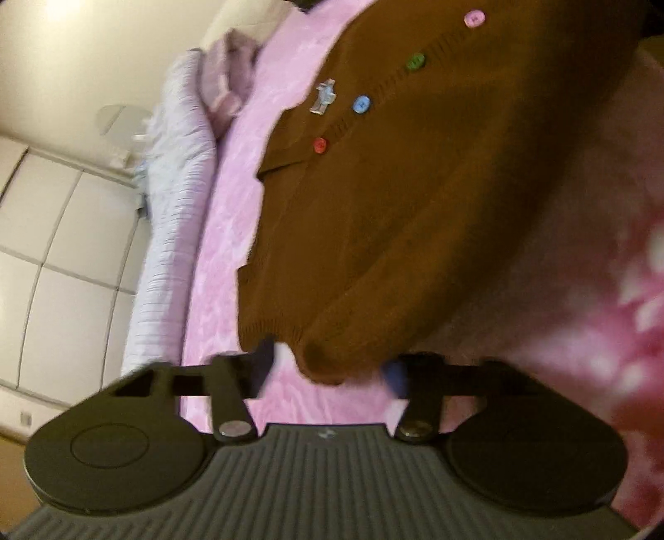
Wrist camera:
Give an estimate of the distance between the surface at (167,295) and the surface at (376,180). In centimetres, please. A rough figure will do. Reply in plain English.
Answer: The actual distance between the surface at (167,295) and the surface at (376,180) is close to 62 cm.
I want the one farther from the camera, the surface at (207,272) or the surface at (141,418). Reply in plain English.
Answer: When the surface at (207,272) and the surface at (141,418) are compared by camera distance, the farther is the surface at (207,272).
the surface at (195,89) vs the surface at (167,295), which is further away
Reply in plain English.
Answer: Between the surface at (195,89) and the surface at (167,295), the one lying at greater depth is the surface at (195,89).
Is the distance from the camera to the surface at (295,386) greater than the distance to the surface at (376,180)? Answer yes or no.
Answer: Yes.
